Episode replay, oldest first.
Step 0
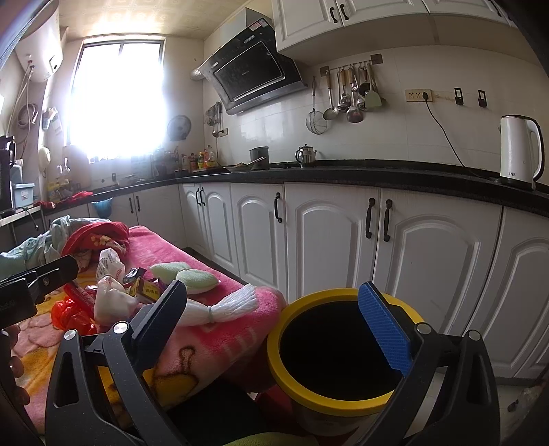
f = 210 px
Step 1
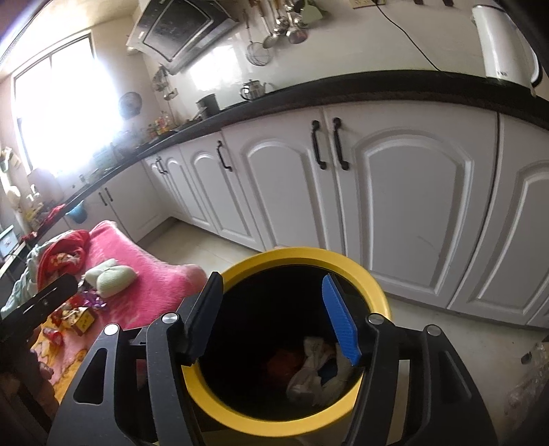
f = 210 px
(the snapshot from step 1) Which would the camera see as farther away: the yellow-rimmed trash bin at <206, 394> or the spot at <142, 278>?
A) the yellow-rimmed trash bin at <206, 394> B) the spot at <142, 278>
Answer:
B
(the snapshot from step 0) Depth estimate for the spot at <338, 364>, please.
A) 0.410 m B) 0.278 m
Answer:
A
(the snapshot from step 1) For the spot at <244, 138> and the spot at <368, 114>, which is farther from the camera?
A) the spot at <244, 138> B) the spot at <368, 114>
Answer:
A
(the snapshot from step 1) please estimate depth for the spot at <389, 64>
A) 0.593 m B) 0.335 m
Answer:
A
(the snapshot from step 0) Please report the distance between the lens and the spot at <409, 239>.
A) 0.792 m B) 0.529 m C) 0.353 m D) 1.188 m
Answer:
B
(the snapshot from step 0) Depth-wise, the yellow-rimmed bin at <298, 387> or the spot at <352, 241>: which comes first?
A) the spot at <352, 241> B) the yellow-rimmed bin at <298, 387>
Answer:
B
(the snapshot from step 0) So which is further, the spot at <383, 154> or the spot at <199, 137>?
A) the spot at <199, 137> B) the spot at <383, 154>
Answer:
A
